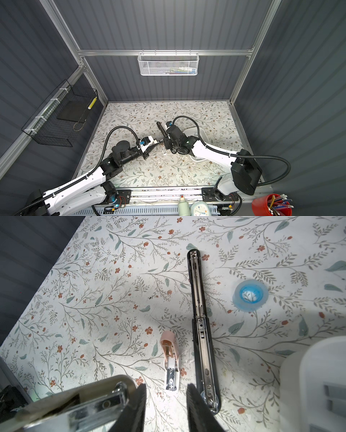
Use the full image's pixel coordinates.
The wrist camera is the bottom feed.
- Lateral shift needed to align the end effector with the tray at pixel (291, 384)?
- right: 151 millimetres
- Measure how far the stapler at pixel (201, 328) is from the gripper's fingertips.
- 137 millimetres
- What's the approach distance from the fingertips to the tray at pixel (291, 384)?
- 34 millimetres
